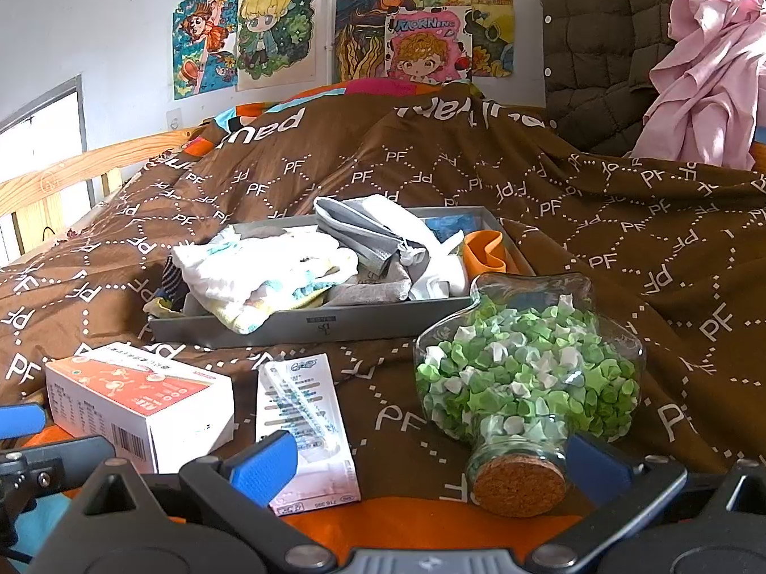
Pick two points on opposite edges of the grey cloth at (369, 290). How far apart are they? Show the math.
Actual size: about 6.8 cm
Opposite edges: (332, 306), (407, 274)
Size in pixels = sqrt((407 - 332)^2 + (306 - 274)^2) = 82 px
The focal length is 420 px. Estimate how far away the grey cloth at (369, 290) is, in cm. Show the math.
Distance = focal length * actual size / size in pixels = 420 * 6.8 / 82 = 34.8 cm
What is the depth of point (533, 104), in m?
1.106
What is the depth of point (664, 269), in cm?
36.1
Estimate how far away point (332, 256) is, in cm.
34.8
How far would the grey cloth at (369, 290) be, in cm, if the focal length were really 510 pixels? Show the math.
Distance = focal length * actual size / size in pixels = 510 * 6.8 / 82 = 42.3 cm
